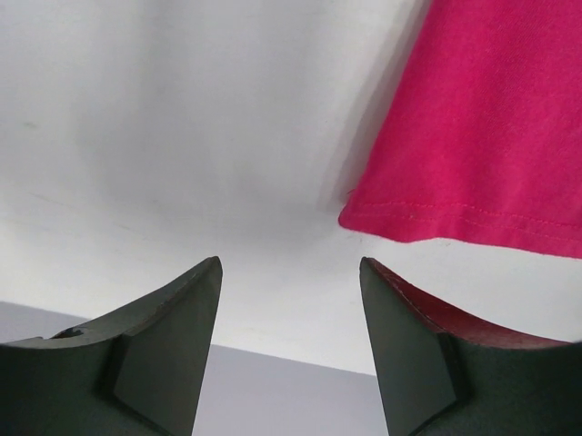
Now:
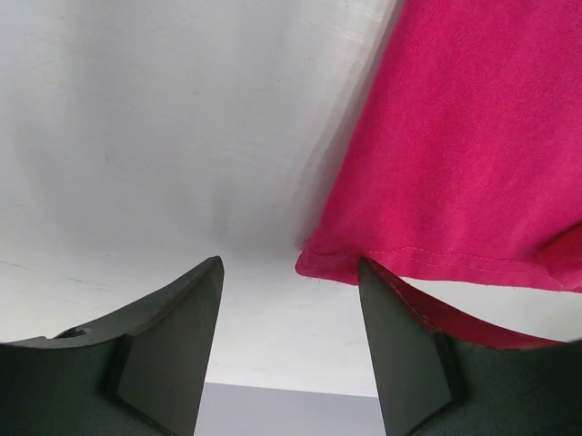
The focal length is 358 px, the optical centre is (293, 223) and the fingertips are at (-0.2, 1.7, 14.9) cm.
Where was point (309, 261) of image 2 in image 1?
[353, 214]
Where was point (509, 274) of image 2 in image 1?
[570, 243]
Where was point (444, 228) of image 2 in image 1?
[499, 182]
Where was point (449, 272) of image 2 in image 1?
[502, 236]
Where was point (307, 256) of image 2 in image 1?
[350, 209]
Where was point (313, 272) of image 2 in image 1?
[357, 225]
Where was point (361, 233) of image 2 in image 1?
[408, 184]
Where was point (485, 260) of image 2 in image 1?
[543, 223]
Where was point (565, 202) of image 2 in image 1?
out of view
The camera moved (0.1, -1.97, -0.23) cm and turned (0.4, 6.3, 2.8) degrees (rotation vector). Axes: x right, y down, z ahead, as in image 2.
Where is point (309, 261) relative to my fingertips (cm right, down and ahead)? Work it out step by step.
In image 1: (353, 214)
Lens distortion: small
Without the rotation = (353, 214) rotated by (-0.4, -6.3, -2.8) degrees = (313, 215)
Disparity in y = 215 - 261 = -46 px
Pixels from centre = 215 - 223 = -8 px
Depth = (focal length × move down - pixels from centre × move ahead) / disparity = (358 × (-1.97) - (-8) × (-0.23)) / (-46) = (-705.26 - 1.84) / (-46) = -707.1 / (-46) = 15.4 cm
Right of the camera = (x - centre x) × depth / focal length = (309 - 293) × 15.4 / 358 = 0.7 cm
Down from the camera = (y - centre y) × depth / focal length = (261 - 223) × 15.4 / 358 = 1.6 cm
Offset = (right, down, depth) - fingertips = (0.7, 1.6, 15.4) - (-0.2, 1.7, 14.9) = (0.9, -0.1, 0.5) cm
Would the fingertips close on that exact spot? yes
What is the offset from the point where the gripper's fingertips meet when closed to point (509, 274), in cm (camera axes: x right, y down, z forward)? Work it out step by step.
In image 1: (570, 243)
Lens distortion: small
Without the rotation = (570, 243) rotated by (-0.4, -6.3, -2.8) degrees = (512, 232)
Disparity in y = 232 - 274 = -42 px
Pixels from centre = 232 - 223 = 9 px
Depth = (focal length × move down - pixels from centre × move ahead) / disparity = (358 × (-1.97) - 9 × (-0.23)) / (-42) = (-705.26 - (-2.07)) / (-42) = -703.19 / (-42) = 16.7 cm
Right of the camera = (x - centre x) × depth / focal length = (509 - 293) × 16.7 / 358 = 10.1 cm
Down from the camera = (y - centre y) × depth / focal length = (274 - 223) × 16.7 / 358 = 2.4 cm
Offset = (right, down, depth) - fingertips = (10.1, 2.4, 16.7) - (-0.2, 1.7, 14.9) = (10.3, 0.7, 1.8) cm
Would the fingertips close on that exact spot? no
